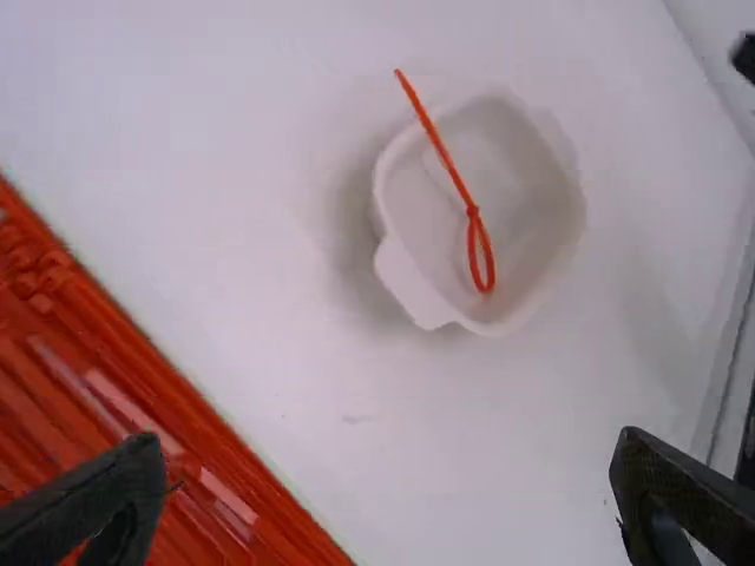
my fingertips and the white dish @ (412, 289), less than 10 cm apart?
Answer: No.
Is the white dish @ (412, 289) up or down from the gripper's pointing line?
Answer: Down.
